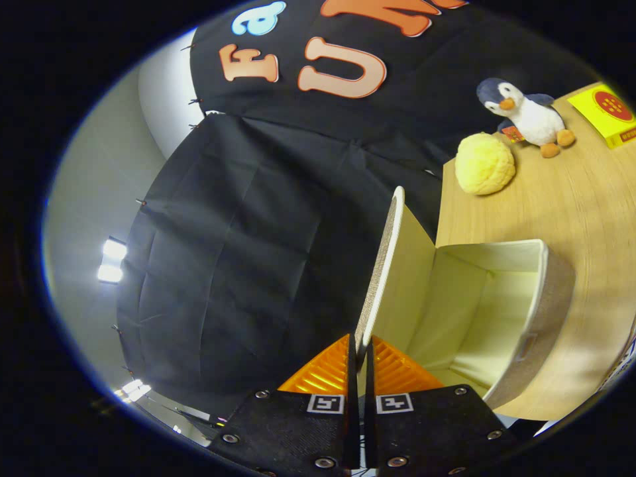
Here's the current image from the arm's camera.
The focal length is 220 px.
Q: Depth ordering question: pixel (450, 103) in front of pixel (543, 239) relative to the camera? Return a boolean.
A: false
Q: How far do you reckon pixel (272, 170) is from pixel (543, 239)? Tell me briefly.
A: That's roughly 1.053 metres.
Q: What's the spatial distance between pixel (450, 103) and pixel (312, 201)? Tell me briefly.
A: Somewhere around 0.749 metres.
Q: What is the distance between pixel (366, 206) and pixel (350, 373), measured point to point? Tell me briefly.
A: About 0.973 metres apart.
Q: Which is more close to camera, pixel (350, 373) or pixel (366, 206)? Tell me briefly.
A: The nearer one is pixel (350, 373).
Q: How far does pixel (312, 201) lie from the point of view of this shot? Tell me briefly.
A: Looks like 0.991 metres.
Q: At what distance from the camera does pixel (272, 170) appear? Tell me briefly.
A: Pixel (272, 170) sits about 0.992 metres away.
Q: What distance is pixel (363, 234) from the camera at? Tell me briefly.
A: Roughly 1.001 metres from the viewpoint.
